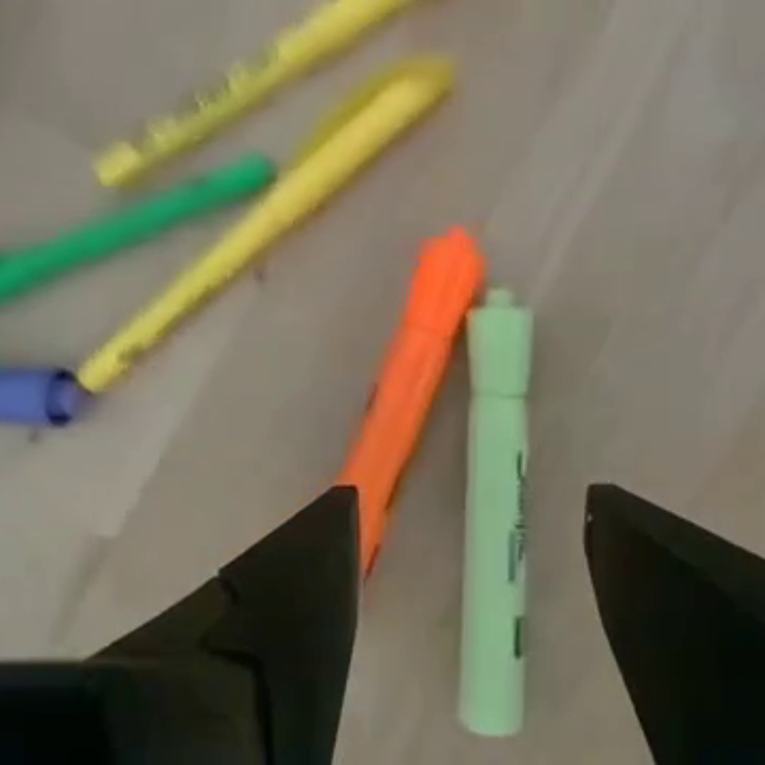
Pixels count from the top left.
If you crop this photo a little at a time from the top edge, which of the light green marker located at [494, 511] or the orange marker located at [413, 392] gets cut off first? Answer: The orange marker.
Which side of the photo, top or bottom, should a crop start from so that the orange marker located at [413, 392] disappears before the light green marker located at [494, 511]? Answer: Top.
